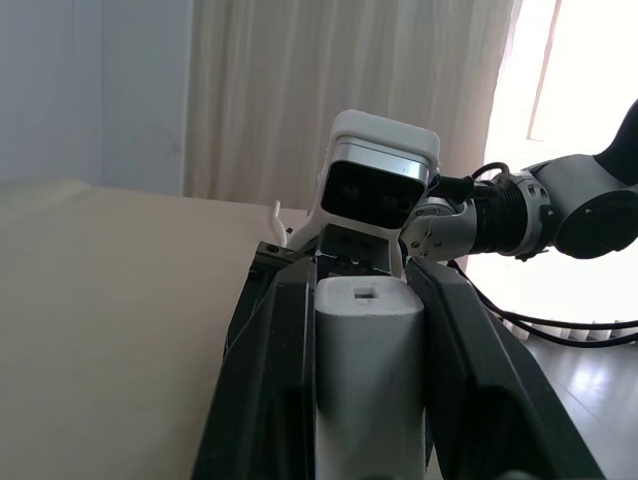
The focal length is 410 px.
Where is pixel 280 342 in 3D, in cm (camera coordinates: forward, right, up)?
(6.7, -0.6, -1.7)

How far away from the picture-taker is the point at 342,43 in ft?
3.734

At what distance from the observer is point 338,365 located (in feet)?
0.251

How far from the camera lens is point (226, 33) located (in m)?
1.117

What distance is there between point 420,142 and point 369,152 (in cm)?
2.2

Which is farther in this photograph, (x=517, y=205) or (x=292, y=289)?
(x=517, y=205)

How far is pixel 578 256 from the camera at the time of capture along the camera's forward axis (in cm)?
30.2

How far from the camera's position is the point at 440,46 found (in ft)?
3.898

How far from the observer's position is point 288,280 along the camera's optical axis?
85mm

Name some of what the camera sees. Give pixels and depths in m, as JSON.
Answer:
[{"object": "white charger", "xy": [368, 353], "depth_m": 0.076}]

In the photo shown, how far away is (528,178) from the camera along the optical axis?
0.297m

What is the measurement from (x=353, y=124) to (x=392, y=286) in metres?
0.095

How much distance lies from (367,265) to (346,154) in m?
0.048

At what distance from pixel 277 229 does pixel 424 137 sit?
14.16 inches

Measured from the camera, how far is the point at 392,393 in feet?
0.253

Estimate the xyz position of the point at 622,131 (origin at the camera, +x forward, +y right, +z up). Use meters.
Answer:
(0.288, 0.219, 0.078)

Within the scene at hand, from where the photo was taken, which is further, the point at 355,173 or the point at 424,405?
the point at 355,173

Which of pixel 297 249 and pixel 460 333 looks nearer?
pixel 460 333
